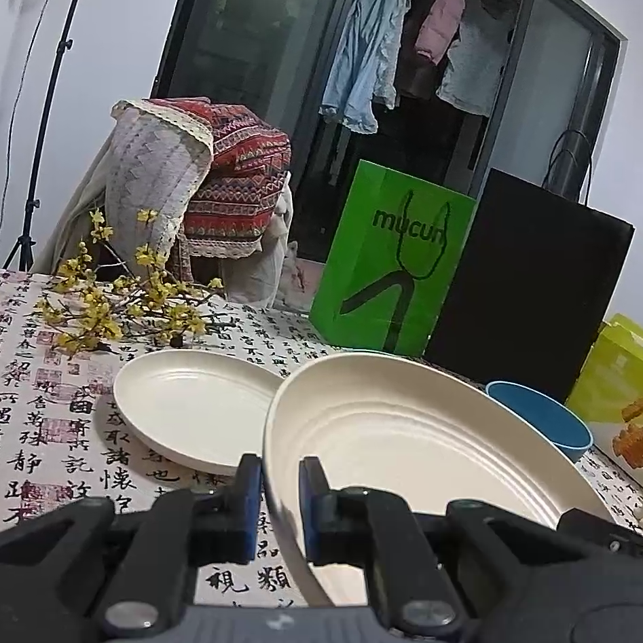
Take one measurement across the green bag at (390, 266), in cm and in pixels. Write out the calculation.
True size ~ 20.4 cm
Endpoints: (330, 246), (450, 286)
Apparent size = sqrt((450 - 330)**2 + (286 - 246)**2) = 126 px
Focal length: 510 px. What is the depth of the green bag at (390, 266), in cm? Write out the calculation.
Depth = focal length * true size / apparent size = 510 * 20.4 / 126 = 82.6 cm
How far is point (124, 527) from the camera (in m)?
0.089
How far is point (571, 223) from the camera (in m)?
0.692
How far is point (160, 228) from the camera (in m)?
1.053
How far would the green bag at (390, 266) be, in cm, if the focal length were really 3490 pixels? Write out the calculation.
Depth = focal length * true size / apparent size = 3490 * 20.4 / 126 = 565.0 cm
